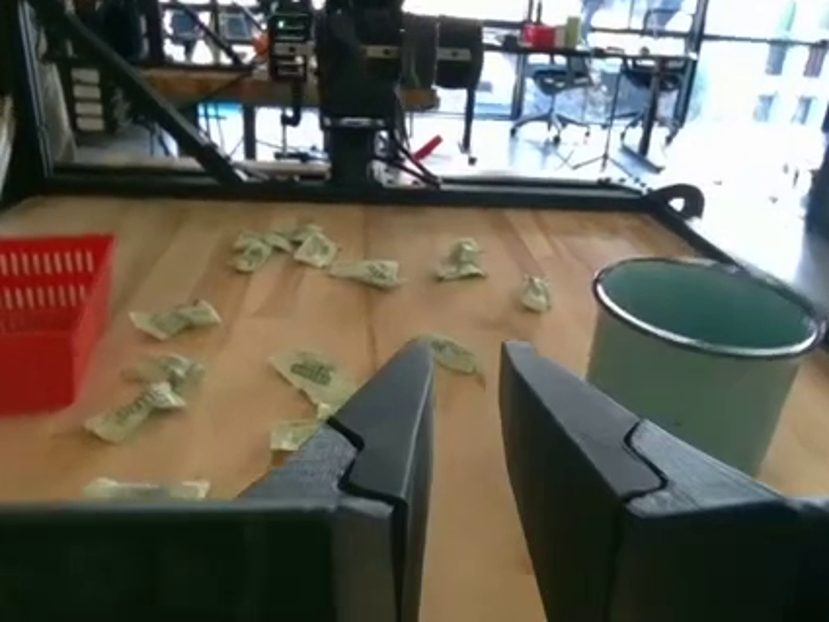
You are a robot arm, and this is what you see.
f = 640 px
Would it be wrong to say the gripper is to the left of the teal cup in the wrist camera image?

no

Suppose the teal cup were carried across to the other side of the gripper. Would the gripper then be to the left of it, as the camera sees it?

no

